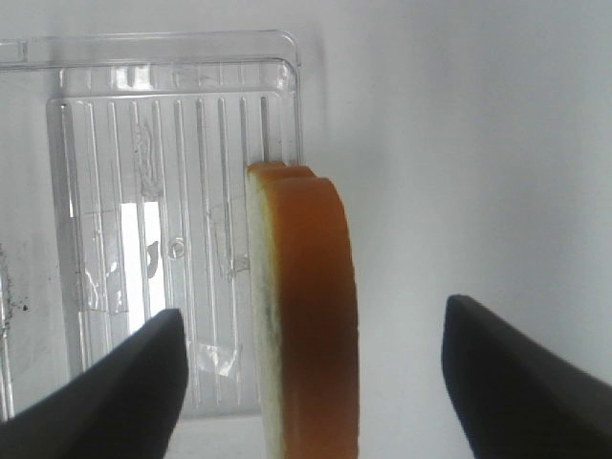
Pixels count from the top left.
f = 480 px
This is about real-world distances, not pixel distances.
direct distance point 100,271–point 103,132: 0.071 m
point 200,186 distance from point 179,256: 0.038 m
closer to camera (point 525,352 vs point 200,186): point 525,352
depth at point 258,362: 0.259 m
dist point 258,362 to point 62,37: 0.194 m
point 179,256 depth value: 0.252 m
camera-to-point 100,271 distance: 0.250 m
